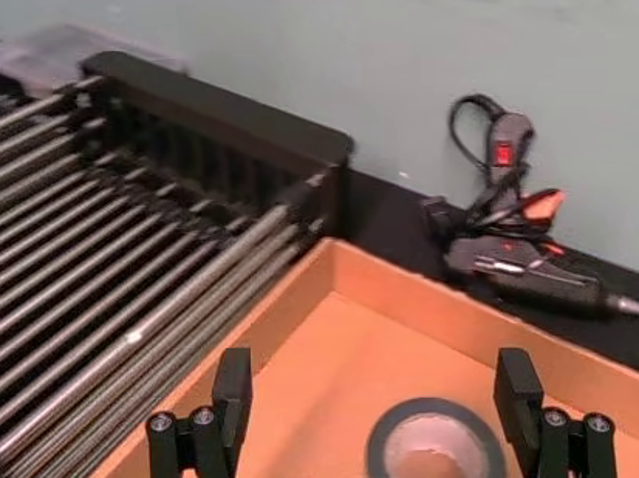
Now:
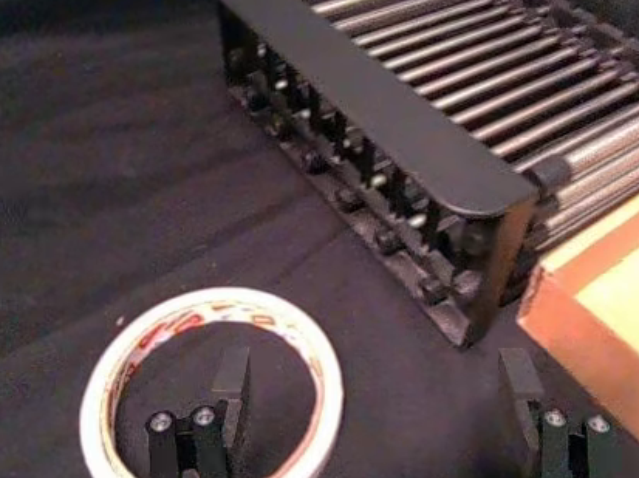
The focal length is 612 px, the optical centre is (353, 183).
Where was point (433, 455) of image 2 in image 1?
out of view
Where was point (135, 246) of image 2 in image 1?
out of view
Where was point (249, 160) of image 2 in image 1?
out of view
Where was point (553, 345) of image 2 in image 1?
out of view
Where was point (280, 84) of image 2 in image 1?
out of view
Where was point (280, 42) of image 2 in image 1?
out of view
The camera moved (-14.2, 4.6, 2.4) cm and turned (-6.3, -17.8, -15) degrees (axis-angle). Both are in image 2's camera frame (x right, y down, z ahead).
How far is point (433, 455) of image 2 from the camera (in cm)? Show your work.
Match in image 1: out of view, so can't triangulate
Estimated depth ≈ 21.9 cm
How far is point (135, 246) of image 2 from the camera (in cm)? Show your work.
Match in image 1: out of view, so can't triangulate
Estimated depth ≈ 28.8 cm
